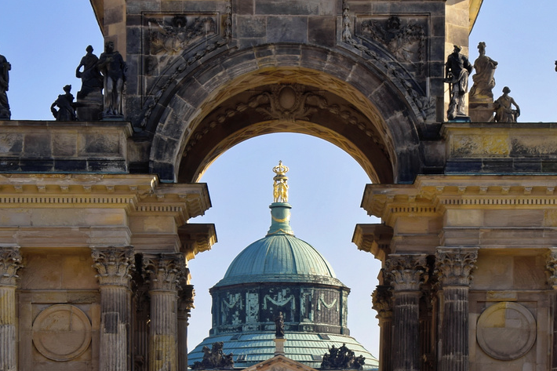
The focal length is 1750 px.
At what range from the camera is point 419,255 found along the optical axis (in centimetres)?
5591

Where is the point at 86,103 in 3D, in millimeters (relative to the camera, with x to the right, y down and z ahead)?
(-6085, -2587, 55586)

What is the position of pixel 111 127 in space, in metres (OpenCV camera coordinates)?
(-5.19, -1.80, 54.28)

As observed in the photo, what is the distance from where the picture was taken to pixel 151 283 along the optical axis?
55.6 meters

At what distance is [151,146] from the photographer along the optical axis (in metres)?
55.6

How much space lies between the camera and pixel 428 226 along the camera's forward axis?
56.1 m

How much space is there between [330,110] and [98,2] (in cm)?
932

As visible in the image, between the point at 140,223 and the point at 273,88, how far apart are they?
8017mm

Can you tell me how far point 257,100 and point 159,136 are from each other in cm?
671

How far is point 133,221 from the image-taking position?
55.8 metres

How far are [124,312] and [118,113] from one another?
625 centimetres

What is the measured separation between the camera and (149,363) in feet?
183

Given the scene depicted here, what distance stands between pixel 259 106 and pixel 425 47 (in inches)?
310

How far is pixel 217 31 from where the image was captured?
56.4 meters

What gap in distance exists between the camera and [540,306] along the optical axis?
2185 inches

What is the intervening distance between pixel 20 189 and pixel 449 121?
13591 mm

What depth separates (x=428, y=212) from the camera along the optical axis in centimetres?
5601

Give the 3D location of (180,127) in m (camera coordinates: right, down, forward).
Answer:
(-3.11, -1.85, 55.85)
